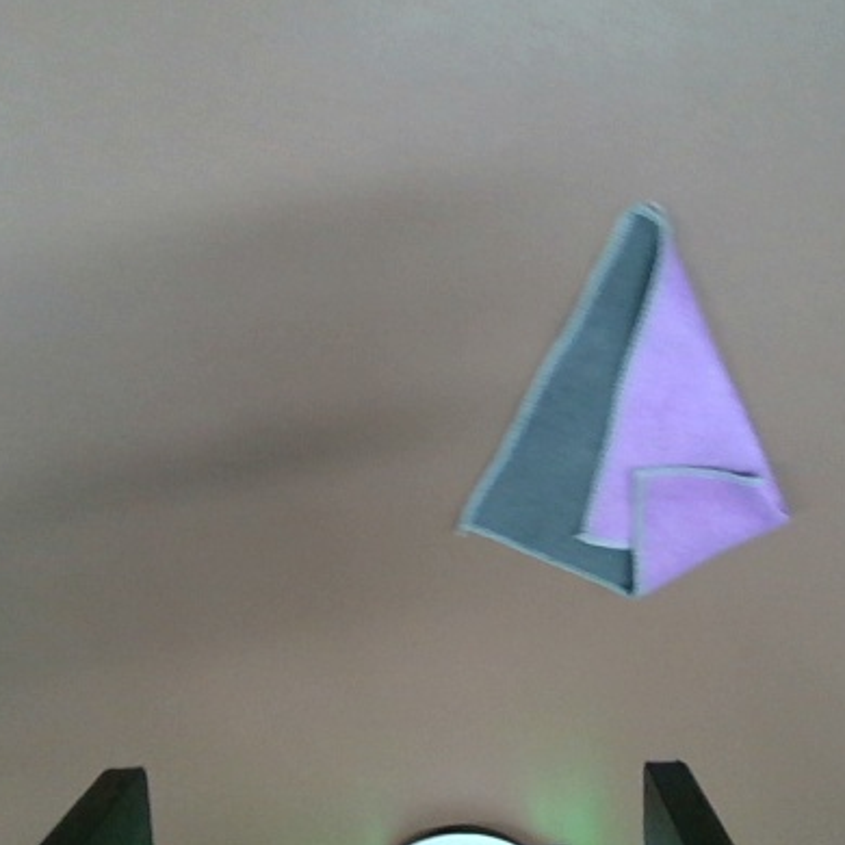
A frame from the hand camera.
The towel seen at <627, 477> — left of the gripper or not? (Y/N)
N.
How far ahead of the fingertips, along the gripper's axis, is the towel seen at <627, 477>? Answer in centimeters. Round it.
40
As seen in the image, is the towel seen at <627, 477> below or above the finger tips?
Above.
